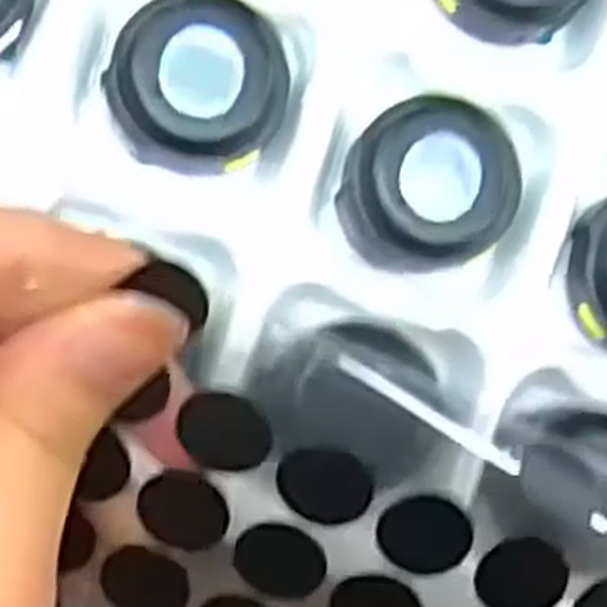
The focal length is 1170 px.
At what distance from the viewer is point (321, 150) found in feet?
0.663

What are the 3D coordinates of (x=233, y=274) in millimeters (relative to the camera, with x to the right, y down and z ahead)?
(-12, -5, 196)

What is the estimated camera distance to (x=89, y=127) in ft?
0.664

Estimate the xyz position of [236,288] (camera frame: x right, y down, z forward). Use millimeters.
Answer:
(-11, -2, 196)

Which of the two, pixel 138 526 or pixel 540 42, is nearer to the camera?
pixel 138 526

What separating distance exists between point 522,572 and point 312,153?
0.260ft

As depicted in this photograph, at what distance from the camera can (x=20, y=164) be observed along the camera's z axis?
0.198m

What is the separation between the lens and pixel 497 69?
8.45 inches

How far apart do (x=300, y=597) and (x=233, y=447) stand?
26 mm

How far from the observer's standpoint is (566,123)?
212 mm

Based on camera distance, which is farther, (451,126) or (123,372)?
(451,126)

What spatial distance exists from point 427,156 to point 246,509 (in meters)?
0.071

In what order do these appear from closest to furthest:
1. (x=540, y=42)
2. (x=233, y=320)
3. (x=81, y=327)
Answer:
(x=81, y=327), (x=233, y=320), (x=540, y=42)

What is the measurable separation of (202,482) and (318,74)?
7.5 cm

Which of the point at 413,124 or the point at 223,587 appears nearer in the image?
the point at 223,587

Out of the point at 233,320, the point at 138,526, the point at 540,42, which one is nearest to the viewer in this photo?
the point at 138,526

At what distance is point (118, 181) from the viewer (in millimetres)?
201

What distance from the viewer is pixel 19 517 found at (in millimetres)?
143

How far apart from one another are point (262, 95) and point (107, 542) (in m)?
0.078

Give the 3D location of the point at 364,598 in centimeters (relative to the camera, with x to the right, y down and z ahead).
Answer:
(0.9, 4.3, 16.8)

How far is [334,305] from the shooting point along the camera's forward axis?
0.204 m

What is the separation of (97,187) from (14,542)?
76 millimetres

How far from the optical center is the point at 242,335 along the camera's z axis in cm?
19.6
